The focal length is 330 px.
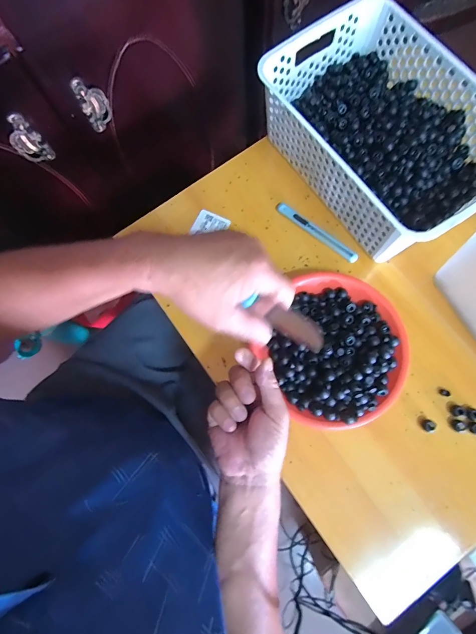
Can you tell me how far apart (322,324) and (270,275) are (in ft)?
0.592

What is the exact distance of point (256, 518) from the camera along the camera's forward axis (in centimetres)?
31.7

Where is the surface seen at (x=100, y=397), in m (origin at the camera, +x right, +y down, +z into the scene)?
(-0.181, 0.106, 0.436)

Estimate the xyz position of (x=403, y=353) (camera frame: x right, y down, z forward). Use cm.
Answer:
(20.7, 4.6, 41.4)

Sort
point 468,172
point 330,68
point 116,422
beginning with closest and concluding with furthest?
point 116,422 → point 468,172 → point 330,68

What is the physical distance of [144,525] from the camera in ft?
0.917

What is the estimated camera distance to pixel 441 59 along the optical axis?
421mm

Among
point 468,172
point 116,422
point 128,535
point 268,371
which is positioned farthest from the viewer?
point 468,172

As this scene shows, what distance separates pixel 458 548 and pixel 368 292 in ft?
1.034

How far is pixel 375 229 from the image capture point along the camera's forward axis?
411 millimetres

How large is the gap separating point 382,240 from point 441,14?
1370 mm

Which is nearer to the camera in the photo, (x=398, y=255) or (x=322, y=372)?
(x=322, y=372)

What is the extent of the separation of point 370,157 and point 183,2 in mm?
364

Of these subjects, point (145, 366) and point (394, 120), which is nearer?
point (394, 120)

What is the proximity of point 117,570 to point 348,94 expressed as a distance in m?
0.601

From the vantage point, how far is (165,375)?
0.543 meters

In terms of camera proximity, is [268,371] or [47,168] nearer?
[268,371]

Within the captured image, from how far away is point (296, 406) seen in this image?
0.406 m

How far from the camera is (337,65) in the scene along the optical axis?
0.493 meters

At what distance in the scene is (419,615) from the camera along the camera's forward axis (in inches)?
22.94

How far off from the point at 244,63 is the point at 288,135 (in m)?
0.267

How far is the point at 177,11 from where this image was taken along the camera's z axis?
496 millimetres

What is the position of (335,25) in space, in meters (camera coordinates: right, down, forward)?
(0.130, -0.388, 0.440)
